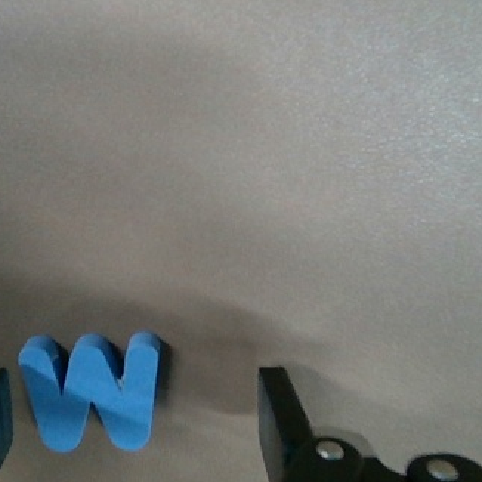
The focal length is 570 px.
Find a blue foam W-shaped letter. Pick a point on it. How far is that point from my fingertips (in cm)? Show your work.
Where the fingertips would meet: at (134, 388), depth ≈ 16.4 cm
Blue foam W-shaped letter: at (61, 391), depth ≈ 15.8 cm
Forward = object depth - fingertip depth = 15.8 - 16.4 = -0.6 cm
Right of the fingertips ≈ -2.0 cm
Down from the fingertips ≈ -0.1 cm
Total distance = √(forward² + right² + down²) = √((-0.6)² + (-2.0)² + (-0.1)²) = 2.1 cm
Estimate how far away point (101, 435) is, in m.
0.167
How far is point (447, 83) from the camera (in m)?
0.146
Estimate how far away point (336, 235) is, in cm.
15.4
